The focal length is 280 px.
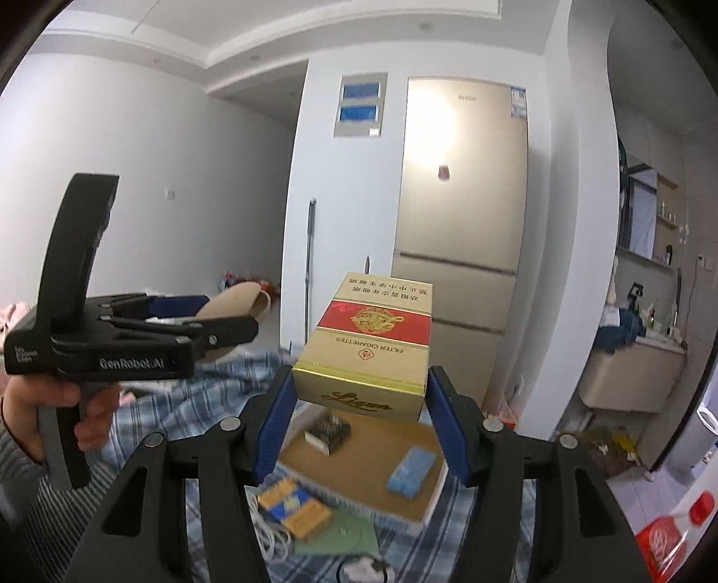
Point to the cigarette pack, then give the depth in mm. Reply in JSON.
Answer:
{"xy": [365, 348], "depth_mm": 119}

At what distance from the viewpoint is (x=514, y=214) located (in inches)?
36.31

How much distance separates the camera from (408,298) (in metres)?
0.149

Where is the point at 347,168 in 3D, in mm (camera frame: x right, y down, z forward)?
(-70, -860, 1664)

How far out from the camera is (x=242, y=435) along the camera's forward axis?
71 mm

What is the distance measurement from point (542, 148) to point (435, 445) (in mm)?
1698

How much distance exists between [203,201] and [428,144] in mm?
2457

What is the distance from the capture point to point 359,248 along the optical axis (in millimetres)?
1760

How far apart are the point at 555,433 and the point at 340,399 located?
1.935 meters

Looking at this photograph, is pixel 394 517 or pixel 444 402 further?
pixel 394 517

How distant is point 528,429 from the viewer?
3.763 ft

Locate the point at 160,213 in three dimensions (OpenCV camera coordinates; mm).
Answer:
(-1856, -809, 2014)

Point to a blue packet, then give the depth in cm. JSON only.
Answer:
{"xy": [410, 472], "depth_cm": 32.3}

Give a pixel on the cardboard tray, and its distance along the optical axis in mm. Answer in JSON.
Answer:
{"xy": [359, 467], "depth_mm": 357}

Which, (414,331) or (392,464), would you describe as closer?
(414,331)

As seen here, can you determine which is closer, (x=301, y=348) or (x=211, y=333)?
(x=211, y=333)

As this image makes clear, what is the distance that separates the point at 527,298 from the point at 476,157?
935 mm

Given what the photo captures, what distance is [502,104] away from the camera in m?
0.813

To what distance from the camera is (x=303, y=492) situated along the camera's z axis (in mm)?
275

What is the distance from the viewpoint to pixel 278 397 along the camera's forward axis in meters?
0.092
